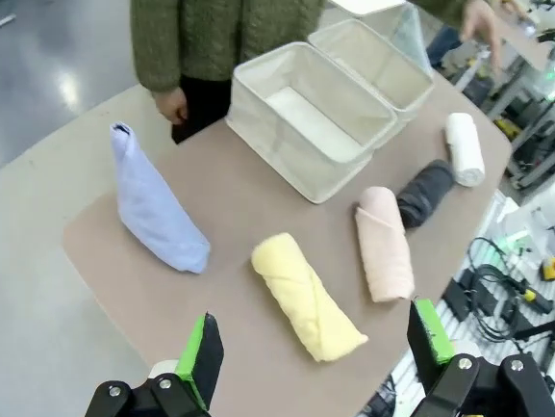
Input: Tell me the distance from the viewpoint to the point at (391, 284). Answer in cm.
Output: 61 centimeters.
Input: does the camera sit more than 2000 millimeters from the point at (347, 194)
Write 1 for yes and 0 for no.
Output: 0
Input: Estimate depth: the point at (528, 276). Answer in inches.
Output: 41 inches.
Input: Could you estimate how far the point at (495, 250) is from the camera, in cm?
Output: 107 centimeters.
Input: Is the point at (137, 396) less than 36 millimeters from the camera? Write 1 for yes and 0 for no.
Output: 0
